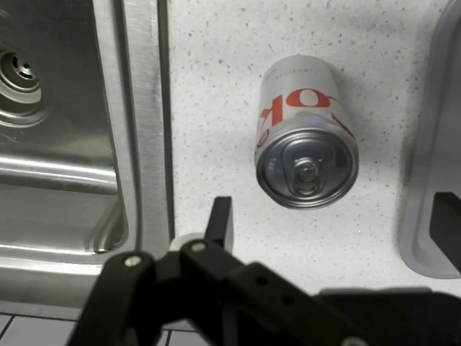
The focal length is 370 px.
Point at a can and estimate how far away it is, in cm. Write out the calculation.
Pixel: (305, 145)
Endpoints: (256, 128), (353, 136)
Apparent size = sqrt((353 - 256)**2 + (136 - 128)**2) = 97 px
True size ~ 5.3 cm
Depth = focal length * true size / apparent size = 370 * 5.3 / 97 = 20.2 cm
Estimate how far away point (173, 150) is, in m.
0.317
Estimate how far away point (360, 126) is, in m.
0.297
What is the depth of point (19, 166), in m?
0.473
